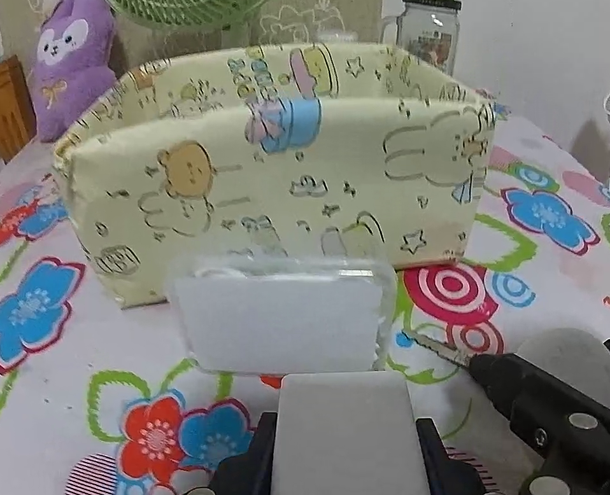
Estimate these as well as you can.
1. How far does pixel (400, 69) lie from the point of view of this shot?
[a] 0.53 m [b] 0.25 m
b
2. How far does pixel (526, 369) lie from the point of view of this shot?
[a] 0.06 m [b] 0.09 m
b
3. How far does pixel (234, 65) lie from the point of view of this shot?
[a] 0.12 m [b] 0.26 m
b
